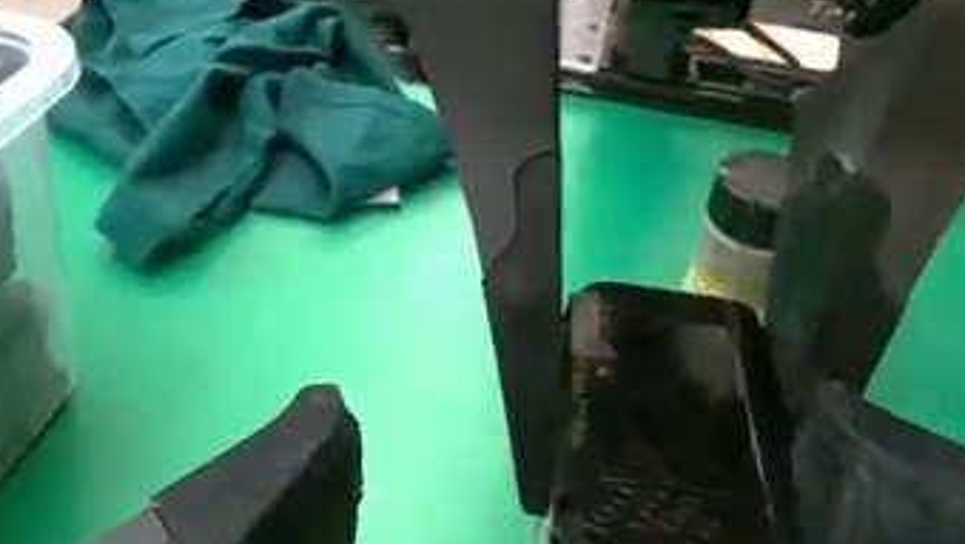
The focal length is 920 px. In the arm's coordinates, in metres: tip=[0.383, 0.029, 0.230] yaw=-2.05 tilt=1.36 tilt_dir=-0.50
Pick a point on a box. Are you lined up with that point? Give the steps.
Box: pixel (667, 451)
Going straight down, the gripper lands at: (568, 469)
Offset right in the image ≈ 0.014 m
Offset up in the image ≈ 0.004 m
Image right, in the arm's axes = (cos(yaw), sin(yaw)) = (cos(-2.05), sin(-2.05)) = (-0.461, -0.887)
Image up, in the arm's axes = (-sin(yaw), cos(yaw)) = (0.887, -0.461)
Move = offset right · image right + offset up · image up = 0.014 · (-0.461, -0.887) + 0.004 · (0.887, -0.461) = (-0.003, -0.014) m
Target = tip + move = (0.383, 0.029) + (-0.003, -0.014) = (0.380, 0.015) m
Distance to move = √((-0.003)² + (-0.014)²) = 0.014 m
Lined up (within 0.02 m)? 0.014 < 0.02, so yes
